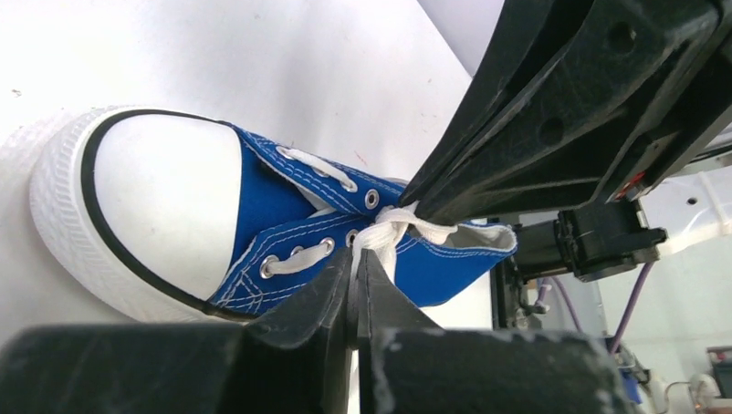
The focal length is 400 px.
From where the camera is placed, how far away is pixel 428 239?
17.1cm

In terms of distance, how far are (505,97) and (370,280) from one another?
0.08m

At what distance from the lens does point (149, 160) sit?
0.12 meters

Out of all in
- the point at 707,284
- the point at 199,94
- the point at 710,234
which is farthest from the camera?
the point at 707,284

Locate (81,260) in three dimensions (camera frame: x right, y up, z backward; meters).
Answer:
(-0.083, -0.016, -0.116)

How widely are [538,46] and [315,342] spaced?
11.0 cm

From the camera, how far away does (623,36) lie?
9.1cm

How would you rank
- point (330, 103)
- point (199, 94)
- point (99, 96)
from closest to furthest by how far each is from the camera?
point (99, 96) < point (199, 94) < point (330, 103)

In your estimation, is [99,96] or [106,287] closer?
[106,287]

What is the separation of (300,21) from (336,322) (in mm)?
255

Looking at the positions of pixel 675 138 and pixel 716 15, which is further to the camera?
pixel 675 138

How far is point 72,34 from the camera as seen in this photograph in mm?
158

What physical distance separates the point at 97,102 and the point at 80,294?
0.248 feet

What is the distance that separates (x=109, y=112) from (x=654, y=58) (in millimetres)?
152

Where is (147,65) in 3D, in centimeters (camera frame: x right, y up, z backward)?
(-9.9, 6.4, -17.9)

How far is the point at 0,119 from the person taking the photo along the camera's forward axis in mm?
132

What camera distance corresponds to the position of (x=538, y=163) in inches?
5.75

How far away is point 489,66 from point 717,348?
2.43 metres

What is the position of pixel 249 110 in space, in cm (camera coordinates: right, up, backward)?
(-6.4, 5.3, -22.0)

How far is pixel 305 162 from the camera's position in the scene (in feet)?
0.55

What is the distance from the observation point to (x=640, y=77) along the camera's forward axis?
0.09 metres

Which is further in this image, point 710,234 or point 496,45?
point 710,234

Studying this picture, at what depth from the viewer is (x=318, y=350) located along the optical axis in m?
0.06
